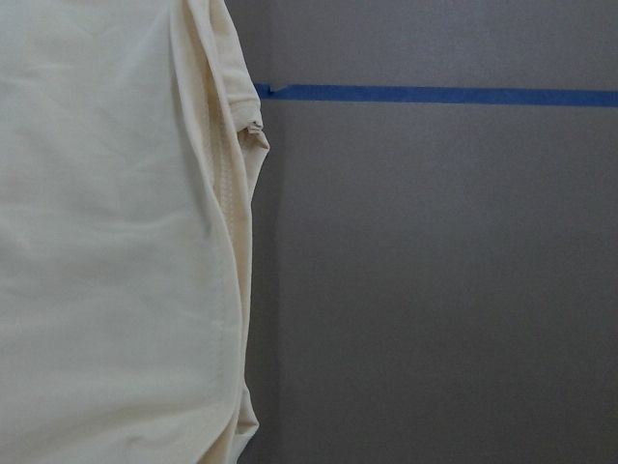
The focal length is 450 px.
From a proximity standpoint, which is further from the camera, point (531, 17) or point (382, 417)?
point (531, 17)

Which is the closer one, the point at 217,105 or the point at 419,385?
the point at 419,385

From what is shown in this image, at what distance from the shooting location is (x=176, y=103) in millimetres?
269

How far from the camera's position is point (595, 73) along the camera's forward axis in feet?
0.85

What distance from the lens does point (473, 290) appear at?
0.779ft

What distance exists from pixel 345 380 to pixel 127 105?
0.20 meters

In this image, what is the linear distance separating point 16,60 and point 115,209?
12.5cm

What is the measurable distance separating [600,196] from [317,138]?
0.524 feet

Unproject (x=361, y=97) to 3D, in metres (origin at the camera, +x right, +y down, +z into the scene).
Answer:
(0.030, -0.079, 0.265)

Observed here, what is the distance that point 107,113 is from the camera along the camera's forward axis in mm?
271

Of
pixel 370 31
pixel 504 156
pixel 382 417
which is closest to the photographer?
pixel 382 417

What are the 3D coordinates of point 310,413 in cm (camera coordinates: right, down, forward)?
(0.0, 9.4, 22.9)

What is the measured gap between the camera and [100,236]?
0.822 ft

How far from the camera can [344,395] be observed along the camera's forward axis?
23.0 centimetres

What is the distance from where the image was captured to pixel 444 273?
24.0cm

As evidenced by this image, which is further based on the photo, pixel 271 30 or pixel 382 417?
pixel 271 30

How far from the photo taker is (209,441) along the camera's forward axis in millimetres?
223

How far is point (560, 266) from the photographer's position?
0.24m

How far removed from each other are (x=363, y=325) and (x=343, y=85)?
0.14 metres

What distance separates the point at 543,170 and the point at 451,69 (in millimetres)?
79

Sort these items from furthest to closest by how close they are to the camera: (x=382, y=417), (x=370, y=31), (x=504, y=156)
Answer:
(x=370, y=31) → (x=504, y=156) → (x=382, y=417)

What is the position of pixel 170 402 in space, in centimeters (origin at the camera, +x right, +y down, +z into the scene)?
(-7.2, 8.9, 23.0)

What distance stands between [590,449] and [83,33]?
0.37 meters
